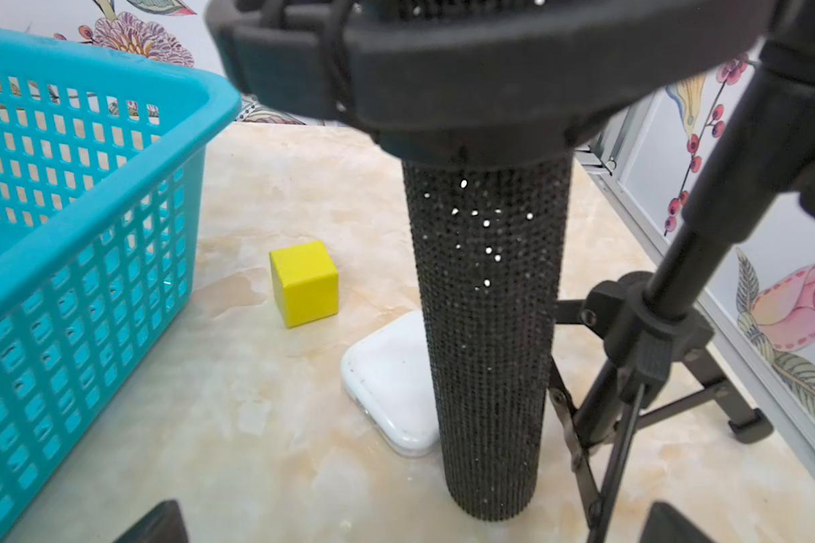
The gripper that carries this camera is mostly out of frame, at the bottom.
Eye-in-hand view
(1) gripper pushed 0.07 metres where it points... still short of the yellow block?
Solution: yep
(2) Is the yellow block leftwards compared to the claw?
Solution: yep
